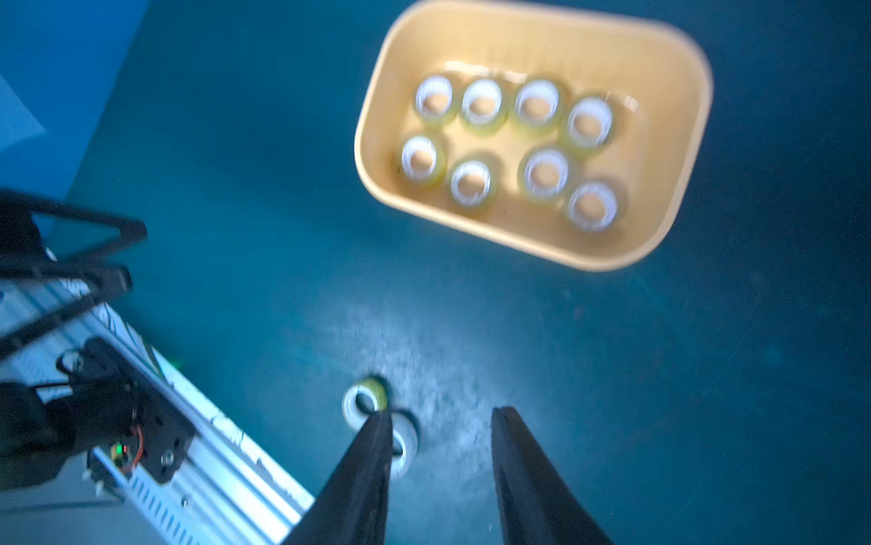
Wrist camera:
How far am I from the roll at (370, 388), measured at the fingertips?
[A] 22.2 centimeters
[B] 74.2 centimeters
[C] 12.1 centimeters
[D] 40.6 centimeters
Answer: A
